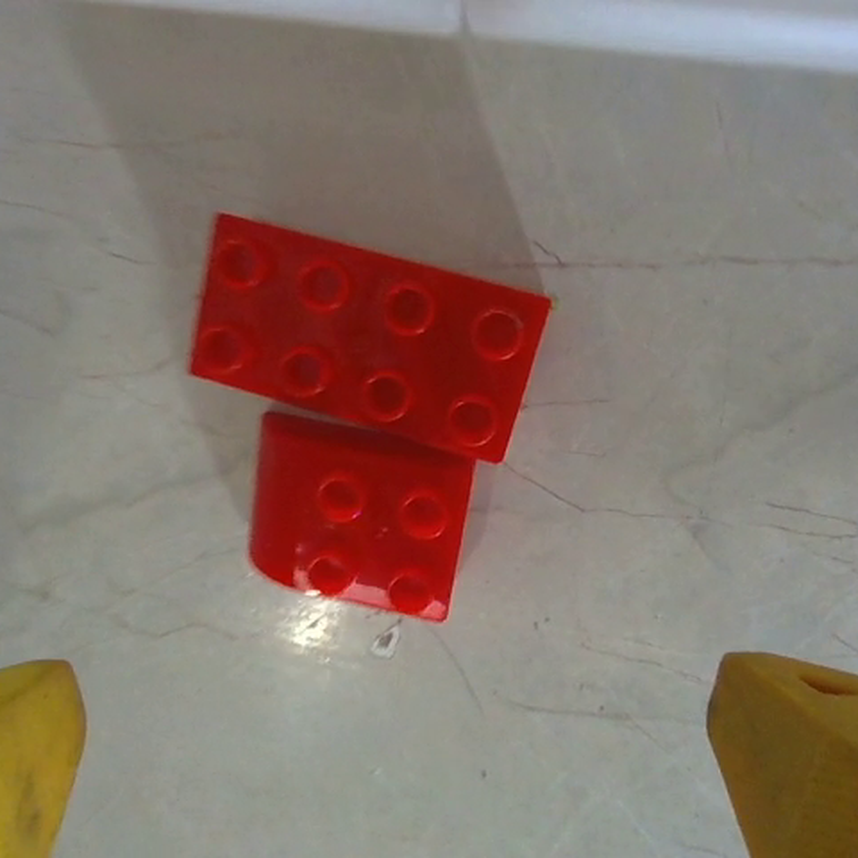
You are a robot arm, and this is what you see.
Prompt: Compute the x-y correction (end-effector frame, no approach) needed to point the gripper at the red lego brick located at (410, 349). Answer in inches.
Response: 0.1 inches to the right / 1.2 inches up.

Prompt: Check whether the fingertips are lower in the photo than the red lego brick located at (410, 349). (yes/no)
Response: Yes.

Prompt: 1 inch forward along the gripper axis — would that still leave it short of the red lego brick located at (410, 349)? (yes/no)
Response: Yes.

